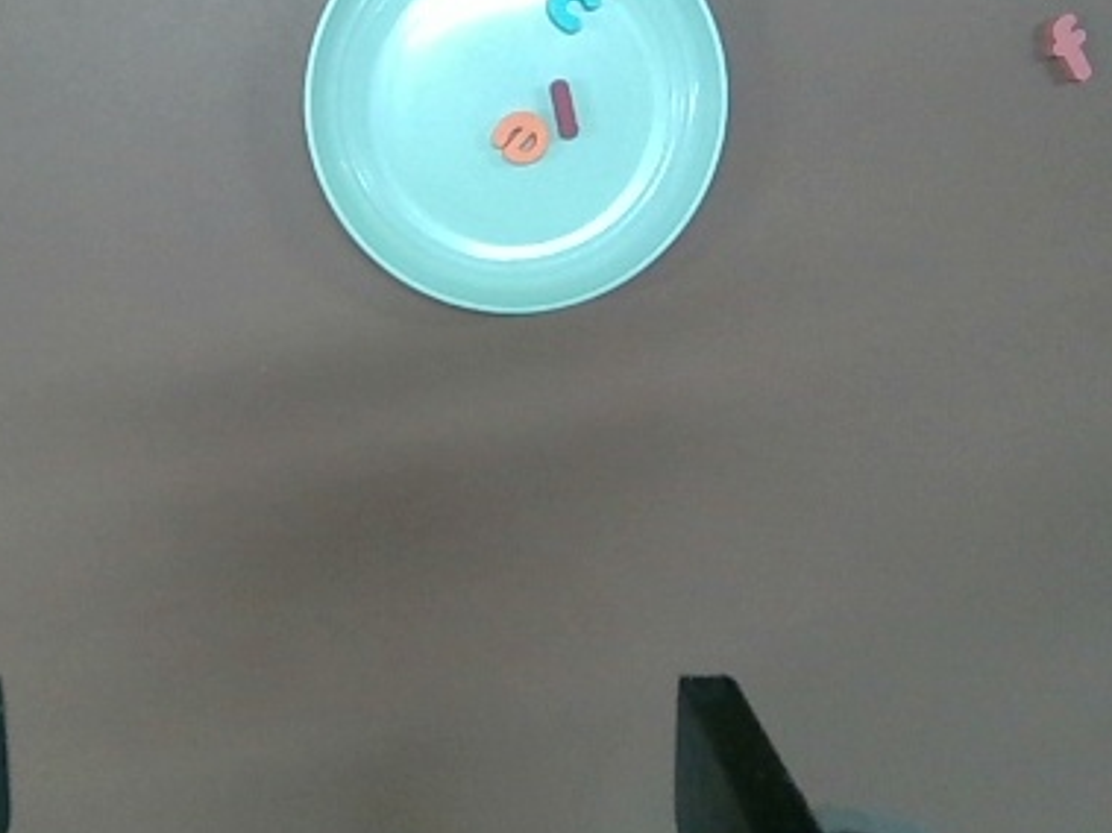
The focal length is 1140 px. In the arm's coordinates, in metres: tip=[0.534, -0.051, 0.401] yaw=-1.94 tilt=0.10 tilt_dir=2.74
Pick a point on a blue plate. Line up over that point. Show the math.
Blue plate: at (438, 45)
Spot straight below the gripper: (398, 249)
Gap right in the image ~ 0.021 m
Gap up in the image ~ 0.095 m
Image right, in the arm's axes = (cos(yaw), sin(yaw)) = (cos(-1.94), sin(-1.94)) = (-0.361, -0.933)
Image up, in the arm's axes = (-sin(yaw), cos(yaw)) = (0.933, -0.361)
Move = gap right * image right + gap up * image up = 0.021 * (-0.361, -0.933) + 0.095 * (0.933, -0.361) = (0.081, -0.054) m
New position = tip + move = (0.534, -0.051) + (0.081, -0.054) = (0.615, -0.105) m
Length of the move = sqrt(0.081**2 + (-0.054)**2) = 0.097 m
Lined up already (within 0.02 m)? 0.097 >= 0.02, so no
